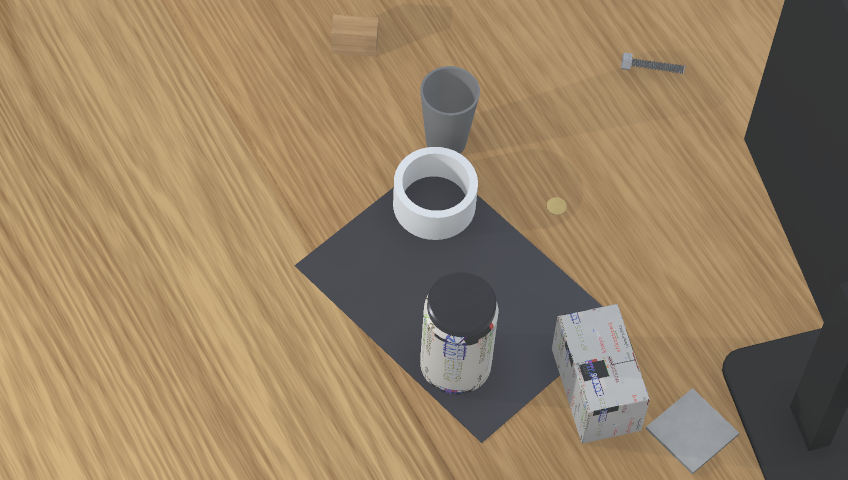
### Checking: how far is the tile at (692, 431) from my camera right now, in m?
2.31

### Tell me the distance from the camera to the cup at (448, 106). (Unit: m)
2.48

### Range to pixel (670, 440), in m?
2.30

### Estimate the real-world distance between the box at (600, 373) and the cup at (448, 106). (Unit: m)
0.40

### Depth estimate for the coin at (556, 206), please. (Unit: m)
2.46

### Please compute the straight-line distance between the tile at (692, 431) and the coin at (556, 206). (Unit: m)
0.32

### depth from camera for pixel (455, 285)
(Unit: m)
2.23

